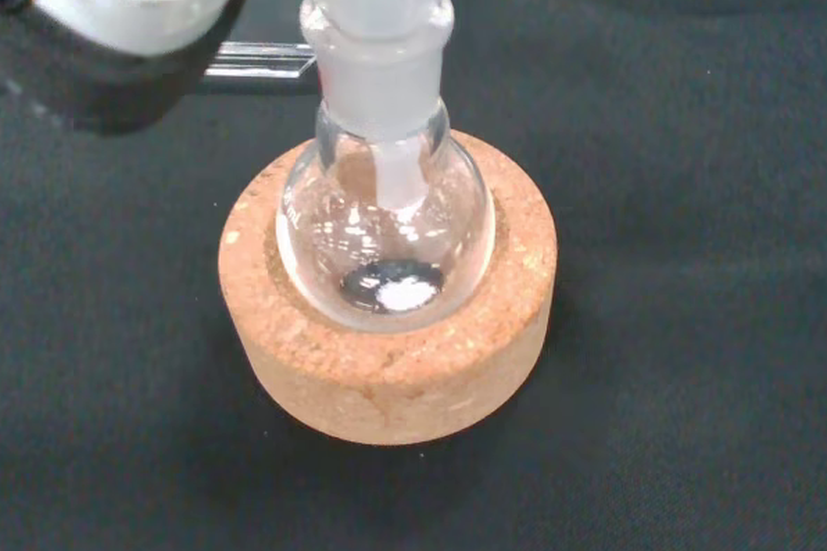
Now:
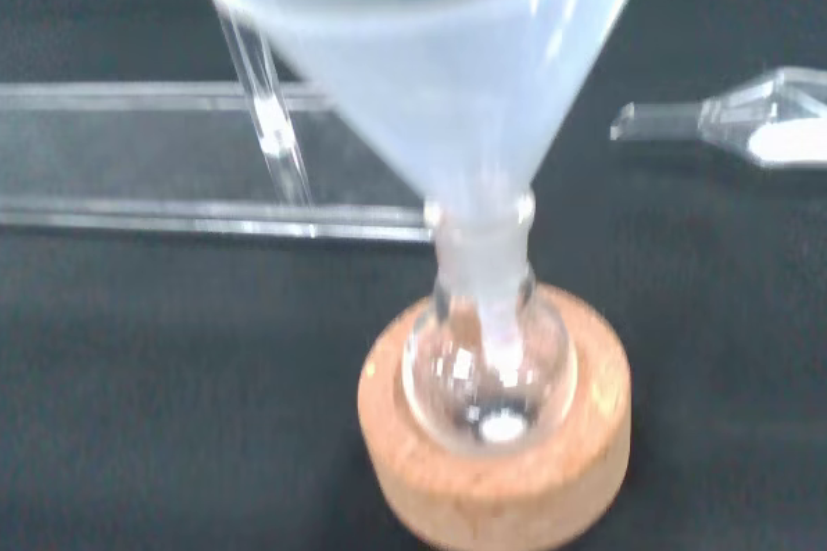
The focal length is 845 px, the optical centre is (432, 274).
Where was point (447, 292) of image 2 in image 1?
[334, 131]
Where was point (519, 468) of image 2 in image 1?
[437, 340]
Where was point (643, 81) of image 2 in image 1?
out of view
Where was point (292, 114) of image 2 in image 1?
out of view
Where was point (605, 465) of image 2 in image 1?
[536, 326]
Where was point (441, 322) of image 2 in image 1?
[326, 171]
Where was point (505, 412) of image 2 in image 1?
[410, 277]
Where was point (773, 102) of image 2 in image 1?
out of view
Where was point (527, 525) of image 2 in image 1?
[448, 405]
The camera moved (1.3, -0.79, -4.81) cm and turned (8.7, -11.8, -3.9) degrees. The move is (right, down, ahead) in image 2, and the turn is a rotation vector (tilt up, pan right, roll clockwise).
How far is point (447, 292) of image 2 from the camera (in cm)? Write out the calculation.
Same point in image 1: (334, 131)
Lens distortion: small
Without the rotation = (334, 131) rotated by (-8.7, 11.8, 3.9) degrees = (514, 261)
Disparity in x = 514 - 447 = 67 px
Pixels from centre = 514 - 432 = 82 px
Depth = (focal length * move right - pixels from centre * move ahead) / disparity = (845 * 1.3 - 82 * (-4.81)) / 67 = (1098.5 - (-394.42)) / 67 = 1492.92 / 67 = 22.3 cm
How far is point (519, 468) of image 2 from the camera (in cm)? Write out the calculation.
Same point in image 1: (437, 340)
Lens distortion: small
Without the rotation = (437, 340) rotated by (-8.7, 11.8, 3.9) degrees = (607, 481)
Disparity in x = 607 - 519 = 88 px
Pixels from centre = 607 - 432 = 175 px
Depth = (focal length * move right - pixels from centre * move ahead) / disparity = (845 * 1.3 - 175 * (-4.81)) / 88 = (1098.5 - (-841.75)) / 88 = 1940.25 / 88 = 22.0 cm
